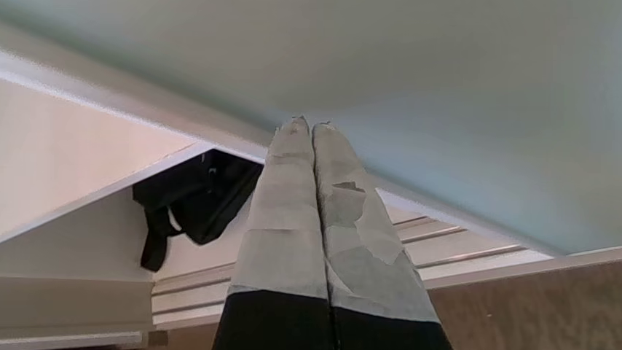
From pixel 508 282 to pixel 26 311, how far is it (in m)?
0.844

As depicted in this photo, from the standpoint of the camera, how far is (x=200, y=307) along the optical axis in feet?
3.254

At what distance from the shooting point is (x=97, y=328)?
3.117ft

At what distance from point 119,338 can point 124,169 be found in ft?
2.432

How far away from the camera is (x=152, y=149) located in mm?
414

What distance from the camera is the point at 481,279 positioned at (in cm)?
72.5

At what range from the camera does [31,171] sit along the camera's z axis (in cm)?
54.0

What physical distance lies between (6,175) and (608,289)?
2.717 ft

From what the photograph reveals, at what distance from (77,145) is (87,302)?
1.903 feet

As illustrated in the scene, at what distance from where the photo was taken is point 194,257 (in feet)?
3.361

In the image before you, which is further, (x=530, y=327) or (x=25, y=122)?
(x=530, y=327)

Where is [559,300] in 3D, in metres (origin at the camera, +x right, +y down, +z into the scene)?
(0.356, 0.179, 0.713)

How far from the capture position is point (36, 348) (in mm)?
912

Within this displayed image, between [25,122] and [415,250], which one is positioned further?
[415,250]

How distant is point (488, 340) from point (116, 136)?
625 millimetres

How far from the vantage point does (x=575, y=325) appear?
2.283 ft

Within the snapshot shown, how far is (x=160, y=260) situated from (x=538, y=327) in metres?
0.757

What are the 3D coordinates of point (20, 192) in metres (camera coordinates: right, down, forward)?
(-0.360, 0.022, 0.546)

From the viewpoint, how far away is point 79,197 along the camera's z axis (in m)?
0.468

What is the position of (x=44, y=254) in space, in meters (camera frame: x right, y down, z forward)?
(-0.520, 0.156, 0.870)
